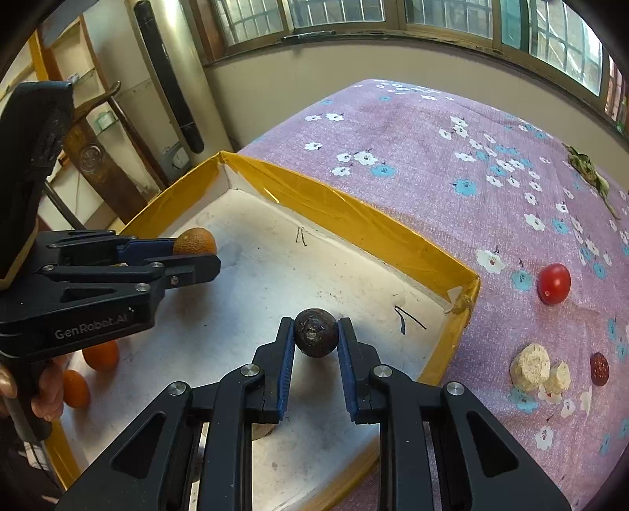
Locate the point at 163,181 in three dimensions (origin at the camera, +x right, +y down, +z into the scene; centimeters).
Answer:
(-57.9, -31.6, 77.6)

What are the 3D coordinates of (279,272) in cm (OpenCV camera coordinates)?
(-2.3, 0.7, 16.5)

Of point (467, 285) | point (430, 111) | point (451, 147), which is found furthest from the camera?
point (430, 111)

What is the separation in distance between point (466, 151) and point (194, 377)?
351mm

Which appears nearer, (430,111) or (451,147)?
(451,147)

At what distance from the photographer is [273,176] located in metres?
0.174

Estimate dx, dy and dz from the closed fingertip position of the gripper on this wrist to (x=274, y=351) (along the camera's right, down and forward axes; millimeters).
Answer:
(-16, -2, -41)

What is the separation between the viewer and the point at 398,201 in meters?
0.192

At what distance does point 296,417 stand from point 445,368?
8.1 centimetres

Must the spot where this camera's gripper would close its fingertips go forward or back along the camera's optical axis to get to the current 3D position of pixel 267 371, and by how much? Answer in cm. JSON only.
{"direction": "back", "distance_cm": 5.2}

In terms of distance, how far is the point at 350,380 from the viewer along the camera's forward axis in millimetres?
74

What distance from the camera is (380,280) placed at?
150mm

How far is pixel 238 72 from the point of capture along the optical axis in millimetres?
1199

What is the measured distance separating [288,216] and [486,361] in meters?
0.177

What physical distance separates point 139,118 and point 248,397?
2.055 m

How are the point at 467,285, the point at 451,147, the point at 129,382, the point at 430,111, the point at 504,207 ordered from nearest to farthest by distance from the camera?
the point at 467,285 → the point at 129,382 → the point at 504,207 → the point at 451,147 → the point at 430,111

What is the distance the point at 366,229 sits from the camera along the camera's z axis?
14.5 cm

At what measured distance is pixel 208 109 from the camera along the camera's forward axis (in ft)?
4.428

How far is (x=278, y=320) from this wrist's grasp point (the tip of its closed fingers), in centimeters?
2.7

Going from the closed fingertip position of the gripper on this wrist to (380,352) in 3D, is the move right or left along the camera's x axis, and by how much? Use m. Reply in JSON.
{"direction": "right", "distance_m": 0.037}

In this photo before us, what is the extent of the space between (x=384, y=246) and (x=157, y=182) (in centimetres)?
201.6

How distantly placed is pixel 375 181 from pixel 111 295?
0.216m

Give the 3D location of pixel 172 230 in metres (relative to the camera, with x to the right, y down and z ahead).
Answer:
(-0.132, -0.029, 0.200)

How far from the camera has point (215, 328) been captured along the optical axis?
147mm

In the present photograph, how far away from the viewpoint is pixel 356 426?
105 mm

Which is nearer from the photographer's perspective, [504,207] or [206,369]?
[206,369]

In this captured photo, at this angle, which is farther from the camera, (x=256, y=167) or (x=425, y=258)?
(x=256, y=167)
